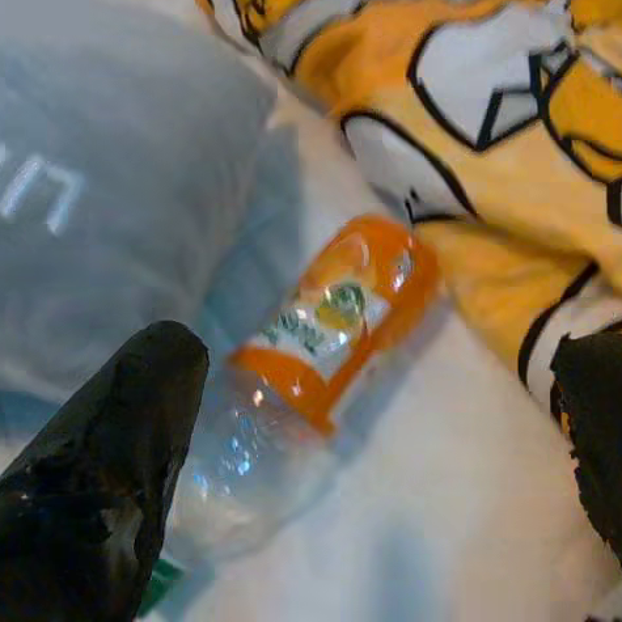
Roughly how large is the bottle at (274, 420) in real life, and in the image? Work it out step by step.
Physical size ≈ 16.2 cm
Edges: (189, 566), (391, 221)
Size in the image = √((391 - 189)² + (566 - 221)²) = 400 px
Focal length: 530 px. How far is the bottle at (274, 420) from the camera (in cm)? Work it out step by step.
Depth = focal length × physical size / size in the image = 530 × 16.2 / 400 = 21.5 cm
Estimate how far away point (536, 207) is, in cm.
23.1
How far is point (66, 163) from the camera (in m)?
0.16
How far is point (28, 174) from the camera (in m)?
0.16
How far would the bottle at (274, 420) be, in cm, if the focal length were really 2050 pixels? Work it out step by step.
Depth = focal length × physical size / size in the image = 2050 × 16.2 / 400 = 83.0 cm
